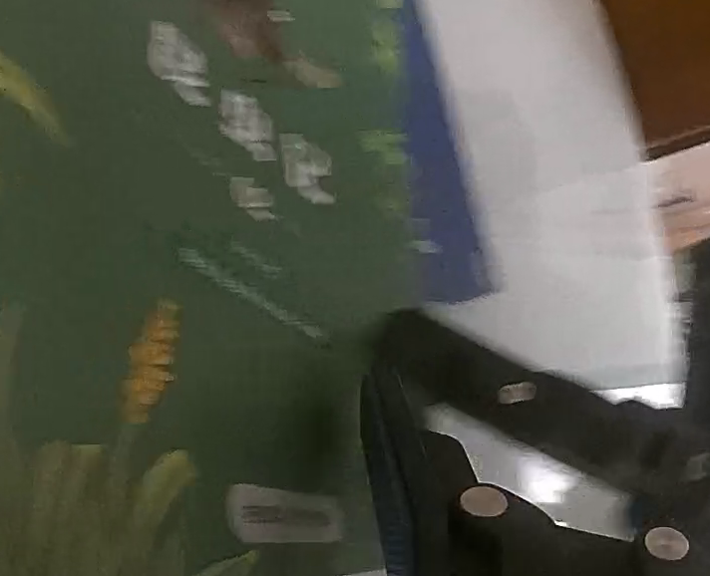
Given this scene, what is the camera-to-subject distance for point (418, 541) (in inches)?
2.96

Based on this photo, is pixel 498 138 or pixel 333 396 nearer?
pixel 333 396

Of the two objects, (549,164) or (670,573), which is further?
(549,164)

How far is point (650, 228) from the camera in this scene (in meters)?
0.424

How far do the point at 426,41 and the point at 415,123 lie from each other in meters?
0.052

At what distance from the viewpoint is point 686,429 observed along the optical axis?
11.7 cm

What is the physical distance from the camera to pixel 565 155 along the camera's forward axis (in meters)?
0.341

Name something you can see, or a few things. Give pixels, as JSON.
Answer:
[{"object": "green insect book", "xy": [93, 260]}]

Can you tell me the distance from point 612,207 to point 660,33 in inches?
7.39

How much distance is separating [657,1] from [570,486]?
1.297 ft

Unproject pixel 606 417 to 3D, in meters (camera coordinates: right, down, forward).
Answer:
(0.056, 0.029, 0.126)

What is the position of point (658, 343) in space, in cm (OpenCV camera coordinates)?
(21.7, 4.3, 39.8)

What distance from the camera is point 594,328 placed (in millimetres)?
328

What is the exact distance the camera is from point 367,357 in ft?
0.493

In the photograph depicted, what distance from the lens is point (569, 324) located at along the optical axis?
1.011 ft

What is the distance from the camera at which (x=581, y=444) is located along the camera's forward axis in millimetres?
128

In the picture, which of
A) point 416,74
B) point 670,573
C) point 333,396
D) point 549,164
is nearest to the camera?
point 670,573

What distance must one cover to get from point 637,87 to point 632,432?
424mm
